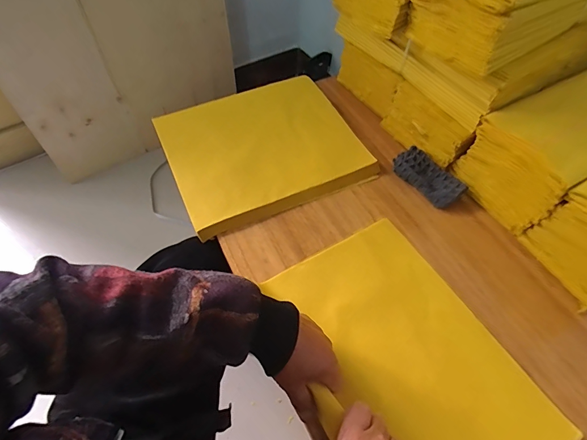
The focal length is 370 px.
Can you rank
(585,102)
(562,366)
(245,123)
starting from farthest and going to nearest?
1. (245,123)
2. (585,102)
3. (562,366)

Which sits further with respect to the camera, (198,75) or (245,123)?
(198,75)

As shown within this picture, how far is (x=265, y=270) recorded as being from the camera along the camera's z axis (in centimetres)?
48.9

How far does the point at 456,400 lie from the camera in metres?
0.400

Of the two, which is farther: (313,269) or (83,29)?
(83,29)

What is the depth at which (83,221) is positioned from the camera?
1.136 metres

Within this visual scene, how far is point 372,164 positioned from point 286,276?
0.234 m

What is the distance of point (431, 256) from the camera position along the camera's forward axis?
50.7 centimetres

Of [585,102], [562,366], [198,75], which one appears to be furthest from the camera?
[198,75]

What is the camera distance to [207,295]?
30.8 cm

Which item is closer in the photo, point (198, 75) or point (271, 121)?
point (271, 121)

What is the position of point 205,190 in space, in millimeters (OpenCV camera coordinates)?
(-130, -44, 535)

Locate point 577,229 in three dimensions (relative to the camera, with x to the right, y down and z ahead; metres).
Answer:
(0.337, 0.011, 0.443)

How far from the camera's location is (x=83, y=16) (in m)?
0.871

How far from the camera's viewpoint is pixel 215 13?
0.998 m

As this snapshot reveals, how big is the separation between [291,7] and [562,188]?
1.080 m

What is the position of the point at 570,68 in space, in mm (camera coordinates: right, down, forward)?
(420, -230, 567)

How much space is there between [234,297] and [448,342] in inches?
10.64

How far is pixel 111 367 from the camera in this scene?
28.9 cm

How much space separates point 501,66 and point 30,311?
533 millimetres

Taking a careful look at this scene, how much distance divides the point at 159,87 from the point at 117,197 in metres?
0.353

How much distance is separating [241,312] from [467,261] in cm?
34.3

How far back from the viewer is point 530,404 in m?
0.391
